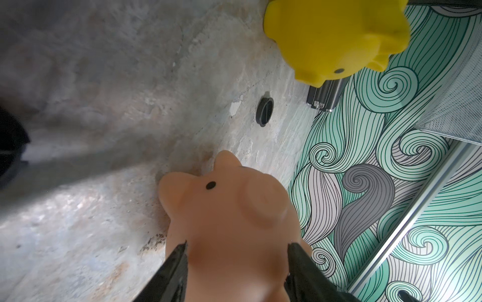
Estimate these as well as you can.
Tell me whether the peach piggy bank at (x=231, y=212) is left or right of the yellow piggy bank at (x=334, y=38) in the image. left
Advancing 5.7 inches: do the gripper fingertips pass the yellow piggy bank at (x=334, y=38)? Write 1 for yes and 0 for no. 1
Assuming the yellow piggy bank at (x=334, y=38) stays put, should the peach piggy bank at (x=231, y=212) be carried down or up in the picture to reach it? up
